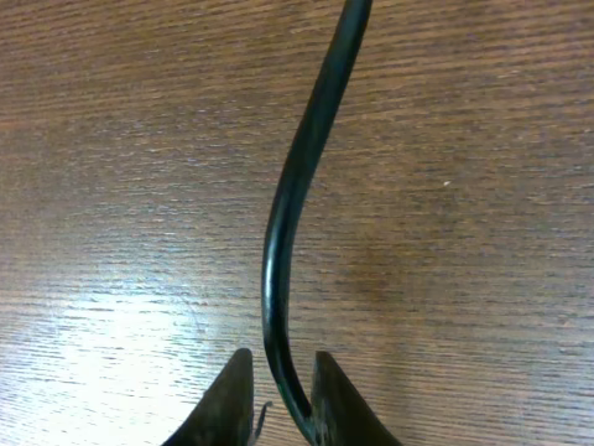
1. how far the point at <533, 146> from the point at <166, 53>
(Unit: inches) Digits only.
4.2
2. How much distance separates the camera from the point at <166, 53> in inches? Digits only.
4.9
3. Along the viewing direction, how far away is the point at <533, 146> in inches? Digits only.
3.9
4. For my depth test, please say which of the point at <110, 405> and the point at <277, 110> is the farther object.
point at <110, 405>
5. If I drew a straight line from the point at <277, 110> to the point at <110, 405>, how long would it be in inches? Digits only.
4.9
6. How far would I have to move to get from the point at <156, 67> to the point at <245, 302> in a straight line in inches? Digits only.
3.1
